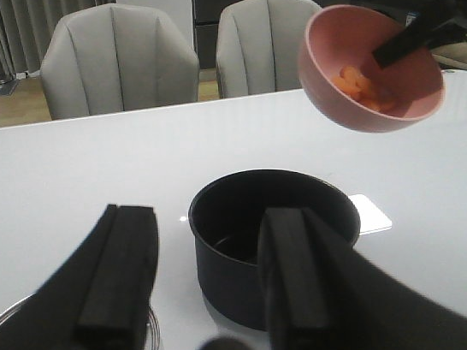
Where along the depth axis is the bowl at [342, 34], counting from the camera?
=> 41.0 cm.
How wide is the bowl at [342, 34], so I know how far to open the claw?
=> 13.0 cm.
